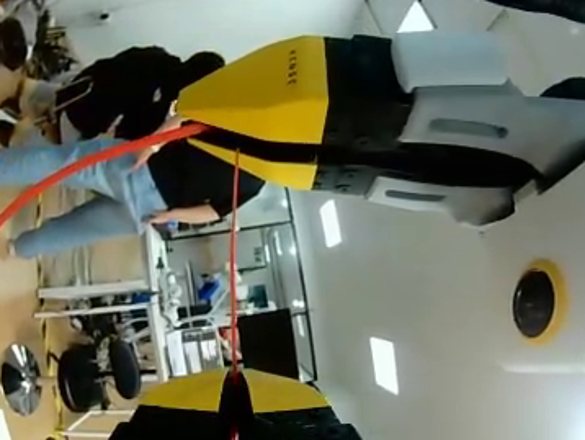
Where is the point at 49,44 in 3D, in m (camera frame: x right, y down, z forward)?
(-1.646, -1.263, 1.745)

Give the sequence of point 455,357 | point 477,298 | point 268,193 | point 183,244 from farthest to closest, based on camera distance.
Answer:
point 268,193, point 183,244, point 455,357, point 477,298

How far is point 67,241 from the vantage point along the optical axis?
4.506 ft

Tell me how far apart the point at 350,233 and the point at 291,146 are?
4.117 m

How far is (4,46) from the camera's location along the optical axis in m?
1.016

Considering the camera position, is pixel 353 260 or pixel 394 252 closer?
pixel 394 252

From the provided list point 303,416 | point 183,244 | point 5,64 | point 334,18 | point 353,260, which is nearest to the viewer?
point 303,416

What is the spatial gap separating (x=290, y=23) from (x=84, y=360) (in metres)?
3.042

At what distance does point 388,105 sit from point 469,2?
2.139 metres

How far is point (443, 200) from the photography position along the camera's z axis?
0.129 meters

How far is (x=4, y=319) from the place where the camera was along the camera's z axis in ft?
3.836

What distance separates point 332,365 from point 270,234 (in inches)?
92.95

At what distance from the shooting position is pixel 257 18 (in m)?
2.616

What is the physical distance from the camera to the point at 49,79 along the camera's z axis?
1843mm

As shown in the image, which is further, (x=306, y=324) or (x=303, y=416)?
(x=306, y=324)

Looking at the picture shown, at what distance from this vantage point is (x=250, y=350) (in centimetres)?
203.6

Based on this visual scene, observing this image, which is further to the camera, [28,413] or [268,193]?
[268,193]

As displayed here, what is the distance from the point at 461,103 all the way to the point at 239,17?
3.025 metres

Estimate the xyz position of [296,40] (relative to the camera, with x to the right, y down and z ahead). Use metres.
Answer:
(0.003, -0.052, 0.091)

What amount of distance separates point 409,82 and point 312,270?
5.589m

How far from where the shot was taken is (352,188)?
0.416 ft

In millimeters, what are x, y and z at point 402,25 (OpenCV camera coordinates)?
(886, -1441, 2213)

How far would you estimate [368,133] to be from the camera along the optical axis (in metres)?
0.093
